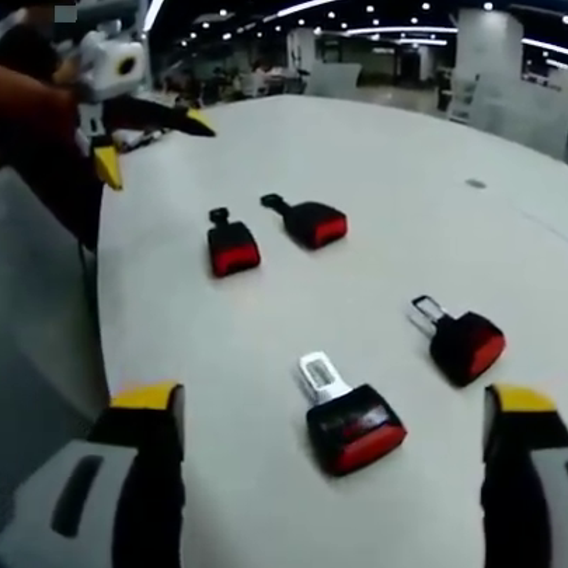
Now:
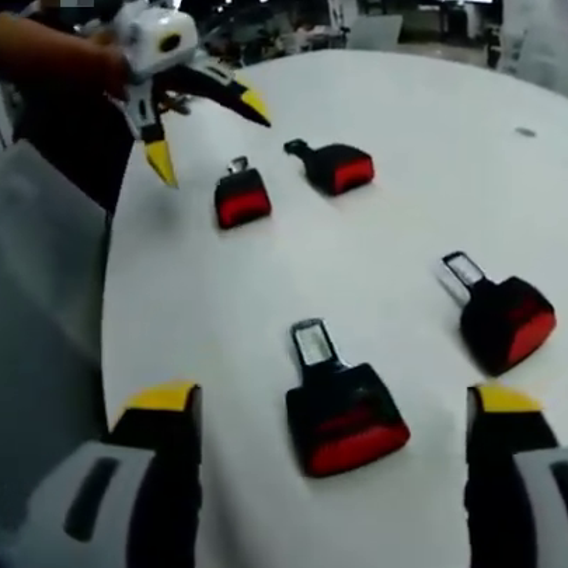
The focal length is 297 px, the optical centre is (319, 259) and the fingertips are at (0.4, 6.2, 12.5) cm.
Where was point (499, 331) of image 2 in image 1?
[462, 354]
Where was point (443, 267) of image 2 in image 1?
[412, 308]
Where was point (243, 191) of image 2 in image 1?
[234, 244]
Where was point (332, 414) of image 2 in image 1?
[346, 425]
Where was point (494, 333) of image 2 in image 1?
[457, 355]
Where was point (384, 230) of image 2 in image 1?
[359, 279]
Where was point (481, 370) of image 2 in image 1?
[451, 384]
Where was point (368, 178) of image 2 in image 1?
[342, 234]
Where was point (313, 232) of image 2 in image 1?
[298, 281]
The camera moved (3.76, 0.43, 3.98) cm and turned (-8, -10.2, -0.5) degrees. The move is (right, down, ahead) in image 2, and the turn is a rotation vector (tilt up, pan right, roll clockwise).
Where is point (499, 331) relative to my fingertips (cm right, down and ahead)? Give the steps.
In image 1: (462, 354)
Lens distortion: too large to triangulate
Depth ≈ 13.1 cm
Right of the camera ≈ 9.5 cm
Down from the camera ≈ 3.8 cm
Offset = (right, down, depth) - fingertips = (9.5, 3.8, 13.1) - (0.4, 6.2, 12.5) = (9.1, -2.4, 0.6) cm
Would the fingertips close on that exact spot? no
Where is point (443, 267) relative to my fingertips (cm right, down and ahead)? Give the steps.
In image 1: (412, 308)
Lens distortion: too large to triangulate
Depth ≈ 20.4 cm
Right of the camera ≈ 9.1 cm
Down from the camera ≈ 0.6 cm
Offset = (right, down, depth) - fingertips = (9.1, 0.6, 20.4) - (0.4, 6.2, 12.5) = (8.7, -5.6, 7.9) cm
Would the fingertips close on that exact spot? no
